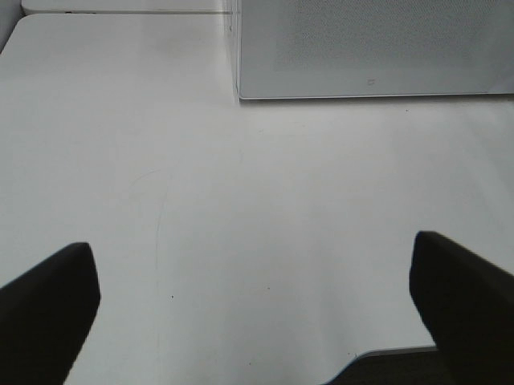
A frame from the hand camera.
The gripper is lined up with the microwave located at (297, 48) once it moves two inches to the right and two inches up.
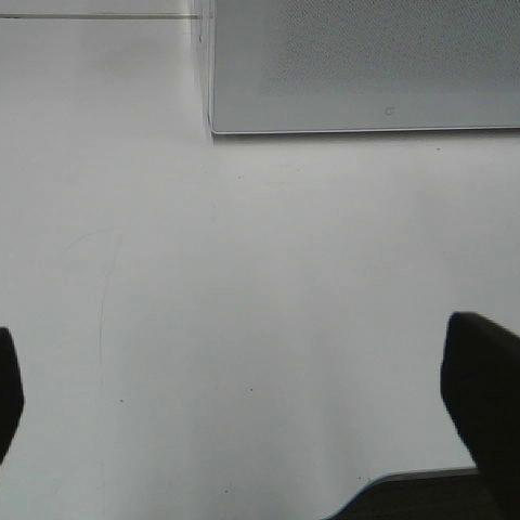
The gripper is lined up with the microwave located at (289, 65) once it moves two inches to the right and two inches up.
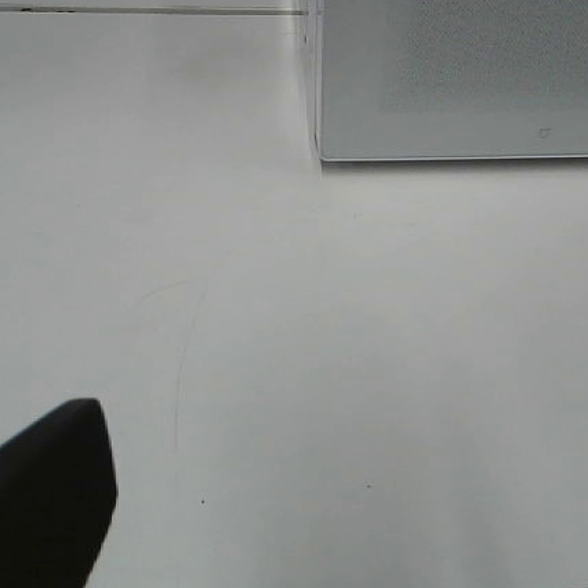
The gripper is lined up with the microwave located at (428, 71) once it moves two inches to the right and two inches up.
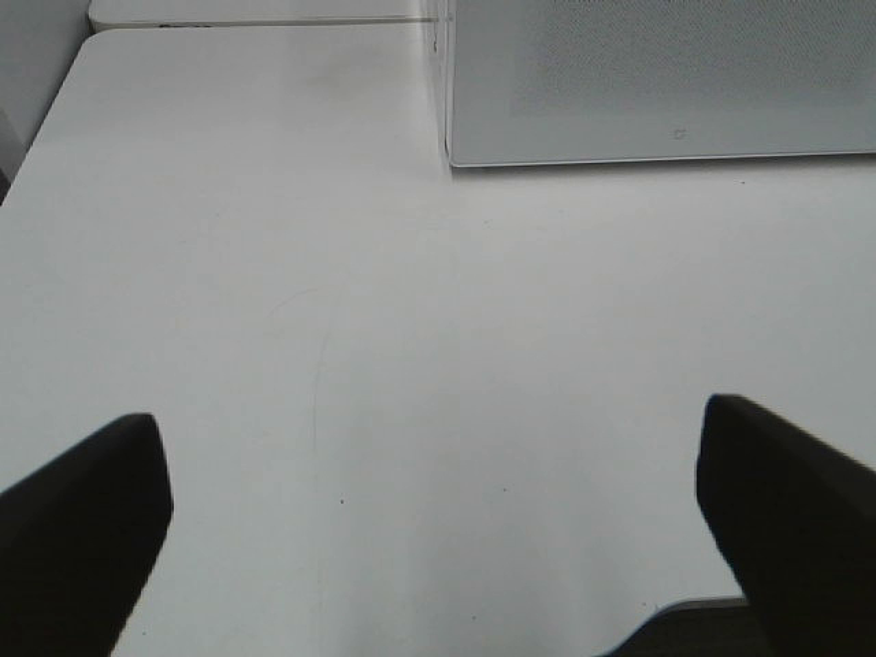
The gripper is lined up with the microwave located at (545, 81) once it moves three inches to the right and two inches up.
